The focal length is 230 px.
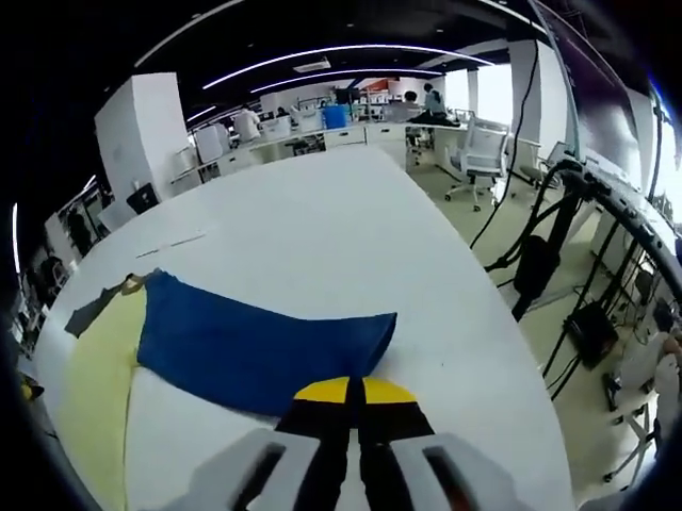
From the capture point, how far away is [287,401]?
147 mm

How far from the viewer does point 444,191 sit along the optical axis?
2.23m

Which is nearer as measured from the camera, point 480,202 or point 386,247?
point 386,247

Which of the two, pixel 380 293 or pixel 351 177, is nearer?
pixel 380 293

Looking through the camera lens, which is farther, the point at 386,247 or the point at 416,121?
the point at 416,121

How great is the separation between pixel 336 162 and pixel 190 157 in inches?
92.78

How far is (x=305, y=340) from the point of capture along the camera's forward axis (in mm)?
193

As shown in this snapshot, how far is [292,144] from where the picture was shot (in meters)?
3.86

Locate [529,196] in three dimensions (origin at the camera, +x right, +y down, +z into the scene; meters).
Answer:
(2.309, -0.988, 2.138)

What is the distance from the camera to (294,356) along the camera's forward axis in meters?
0.18

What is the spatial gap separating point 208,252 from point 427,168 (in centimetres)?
327.5

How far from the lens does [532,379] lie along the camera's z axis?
13.3 centimetres

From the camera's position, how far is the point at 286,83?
4289 millimetres

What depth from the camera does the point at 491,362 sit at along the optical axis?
15.7 centimetres

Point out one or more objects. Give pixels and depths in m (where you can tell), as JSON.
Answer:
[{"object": "stand", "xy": [561, 226]}, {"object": "blue sleeve", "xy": [256, 346], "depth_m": 0.195}]

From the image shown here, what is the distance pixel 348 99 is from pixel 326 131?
3.84 metres

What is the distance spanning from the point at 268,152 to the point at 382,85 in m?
4.02

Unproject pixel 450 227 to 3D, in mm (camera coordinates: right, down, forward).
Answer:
(151, -69, 318)
